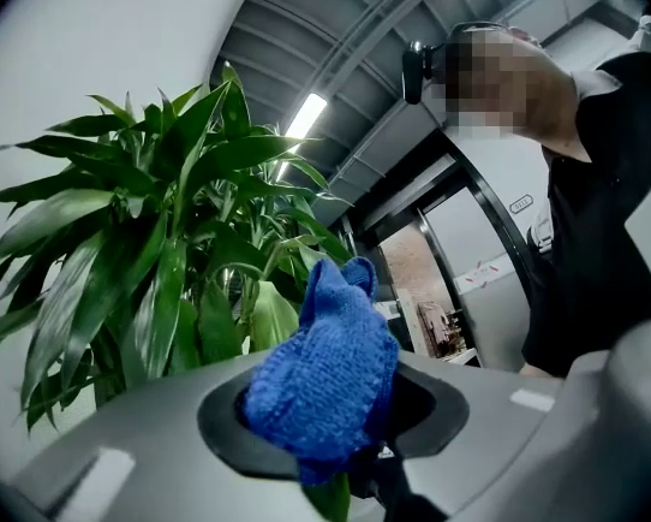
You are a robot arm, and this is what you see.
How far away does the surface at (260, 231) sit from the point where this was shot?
34 centimetres.
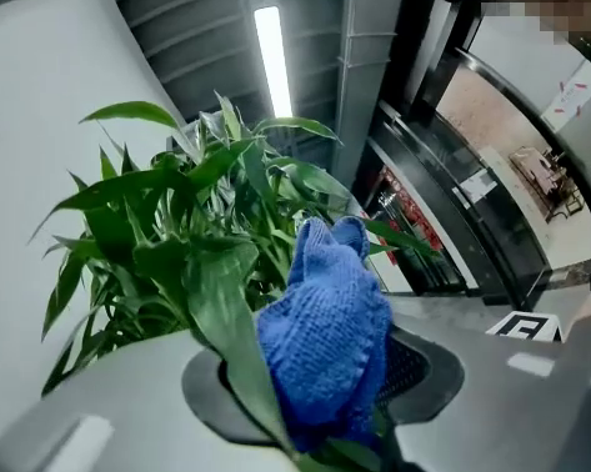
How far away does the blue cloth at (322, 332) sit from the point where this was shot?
7 centimetres.
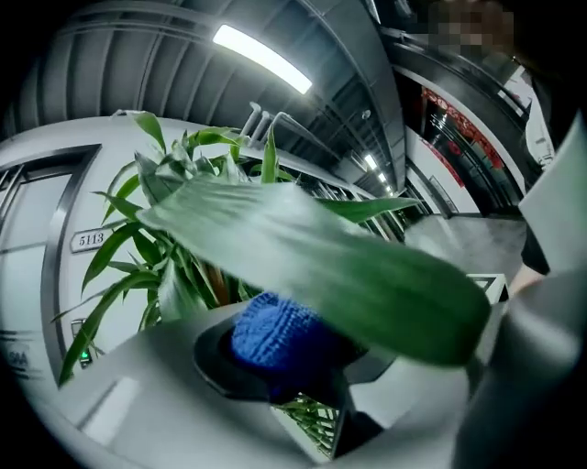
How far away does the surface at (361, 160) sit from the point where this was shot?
335 centimetres.
